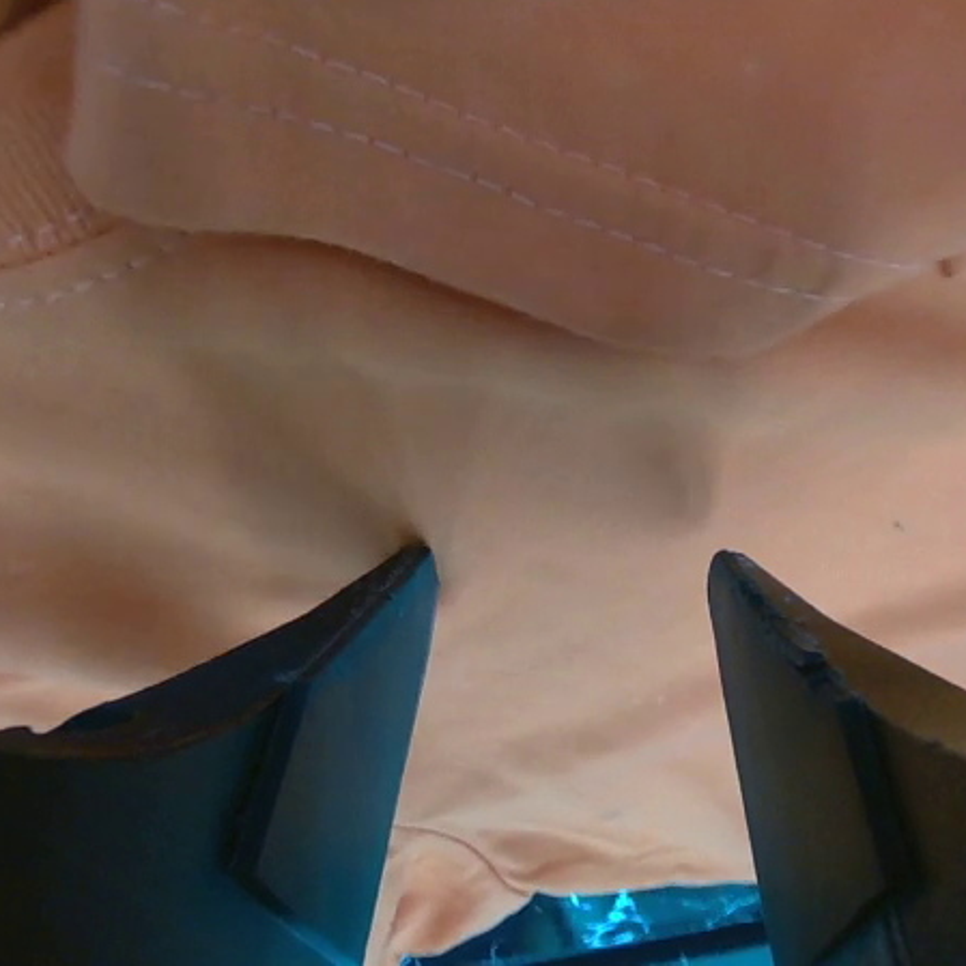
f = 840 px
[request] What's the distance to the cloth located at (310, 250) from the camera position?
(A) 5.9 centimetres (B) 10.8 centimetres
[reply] B
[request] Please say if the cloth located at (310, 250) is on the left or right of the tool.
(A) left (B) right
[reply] A
